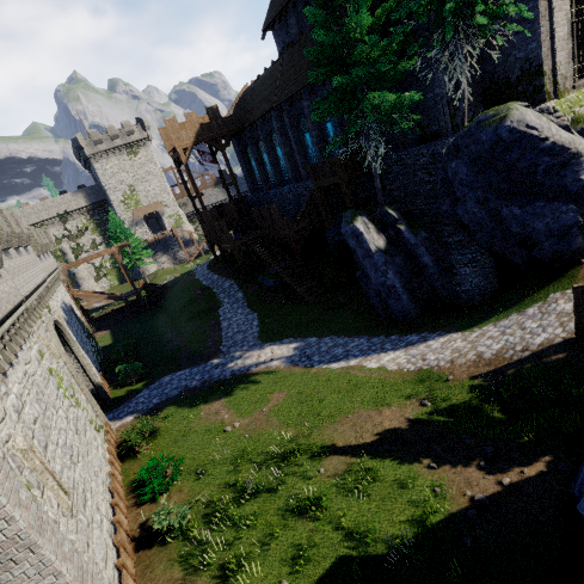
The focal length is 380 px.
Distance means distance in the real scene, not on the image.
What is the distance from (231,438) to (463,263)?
14.4 m

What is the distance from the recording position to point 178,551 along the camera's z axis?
11330 millimetres

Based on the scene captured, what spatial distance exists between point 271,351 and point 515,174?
14992 mm

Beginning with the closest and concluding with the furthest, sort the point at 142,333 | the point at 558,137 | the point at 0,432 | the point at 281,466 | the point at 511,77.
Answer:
the point at 0,432, the point at 281,466, the point at 558,137, the point at 511,77, the point at 142,333

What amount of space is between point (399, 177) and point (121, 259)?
103 feet

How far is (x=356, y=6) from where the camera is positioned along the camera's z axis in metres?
17.2

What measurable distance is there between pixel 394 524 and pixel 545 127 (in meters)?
15.0

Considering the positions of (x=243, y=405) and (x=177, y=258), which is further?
(x=177, y=258)

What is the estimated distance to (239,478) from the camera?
13.4 meters

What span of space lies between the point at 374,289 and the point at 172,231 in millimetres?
52002

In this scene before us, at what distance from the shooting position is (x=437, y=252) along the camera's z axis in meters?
20.5

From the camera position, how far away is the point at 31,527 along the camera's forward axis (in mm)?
6518

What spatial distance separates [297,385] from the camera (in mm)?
18534

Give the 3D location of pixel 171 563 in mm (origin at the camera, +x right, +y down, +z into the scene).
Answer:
(-3682, 8310, 10980)

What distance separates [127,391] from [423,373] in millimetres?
19088

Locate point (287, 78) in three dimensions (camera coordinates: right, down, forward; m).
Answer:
(-0.33, -15.57, 29.77)

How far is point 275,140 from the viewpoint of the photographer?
34.4 meters

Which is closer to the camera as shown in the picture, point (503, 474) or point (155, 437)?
point (503, 474)

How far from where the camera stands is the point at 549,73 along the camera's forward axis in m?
18.2

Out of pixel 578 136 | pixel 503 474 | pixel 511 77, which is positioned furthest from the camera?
pixel 511 77

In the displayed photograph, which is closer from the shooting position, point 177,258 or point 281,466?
point 281,466

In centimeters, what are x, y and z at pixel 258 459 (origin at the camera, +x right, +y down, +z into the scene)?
(-130, 657, 1438)

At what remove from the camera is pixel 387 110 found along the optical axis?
60.8 feet
